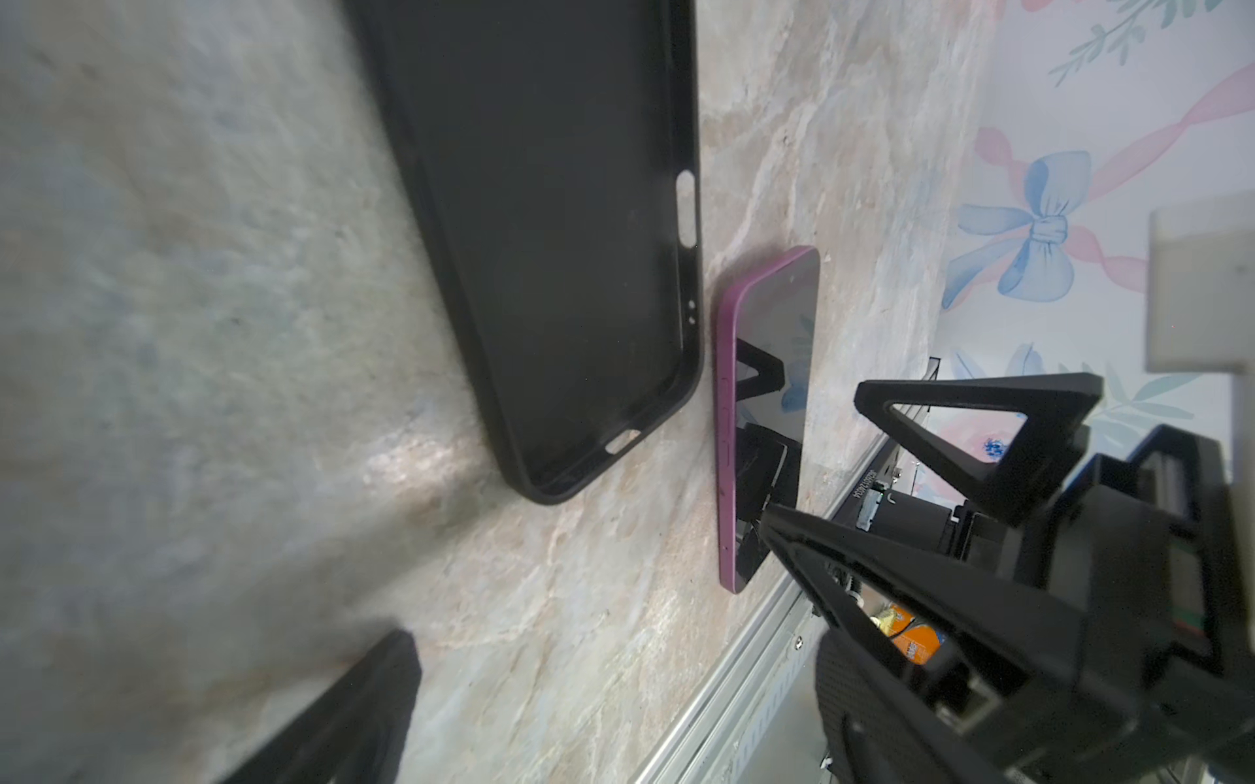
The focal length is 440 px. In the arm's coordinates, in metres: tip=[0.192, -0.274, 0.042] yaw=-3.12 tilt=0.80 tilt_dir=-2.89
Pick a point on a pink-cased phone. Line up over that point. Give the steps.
Pink-cased phone: pixel (729, 308)
Where the gripper would land: (521, 578)
Error right in the image: about 0.083 m
Error up in the image: about 0.061 m
Image right, in the arm's axes = (cos(yaw), sin(yaw)) = (cos(-3.12), sin(-3.12)) = (-1.000, -0.022)
Image up, in the arm's axes = (-sin(yaw), cos(yaw)) = (0.022, -1.000)
Move = error right * image right + error up * image up = 0.083 * (-1.000, -0.022) + 0.061 * (0.022, -1.000) = (-0.082, -0.063) m
Target = tip + move = (0.192, -0.274) + (-0.082, -0.063) = (0.110, -0.337) m
Length of the move = sqrt((-0.082)^2 + (-0.063)^2) = 0.103 m
Lined up to begin with (within 0.02 m)? 0.103 >= 0.02, so no
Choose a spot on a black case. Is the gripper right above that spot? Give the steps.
Black case: pixel (538, 102)
Where the gripper would land: (521, 578)
Error right in the image: about 0.009 m
Error up in the image: about 0.105 m
Image right, in the arm's axes = (cos(yaw), sin(yaw)) = (cos(-3.12), sin(-3.12)) = (-1.000, -0.022)
Image up, in the arm's axes = (-sin(yaw), cos(yaw)) = (0.022, -1.000)
Move = error right * image right + error up * image up = 0.009 * (-1.000, -0.022) + 0.105 * (0.022, -1.000) = (-0.007, -0.105) m
Target = tip + move = (0.192, -0.274) + (-0.007, -0.105) = (0.185, -0.379) m
Length of the move = sqrt((-0.007)^2 + (-0.105)^2) = 0.105 m
Lined up (within 0.02 m)? 0.105 >= 0.02, so no
